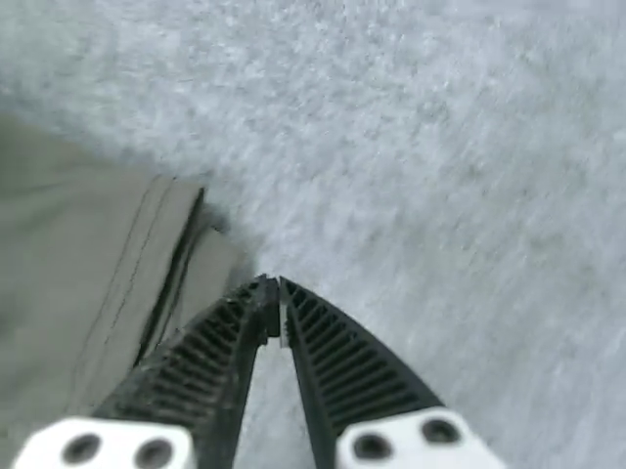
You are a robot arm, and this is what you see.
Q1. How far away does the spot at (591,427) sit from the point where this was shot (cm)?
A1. About 23.7 cm.

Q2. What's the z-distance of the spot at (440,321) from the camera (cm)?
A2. About 21.7 cm from the camera.

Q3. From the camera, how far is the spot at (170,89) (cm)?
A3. The spot at (170,89) sits about 18.9 cm away.

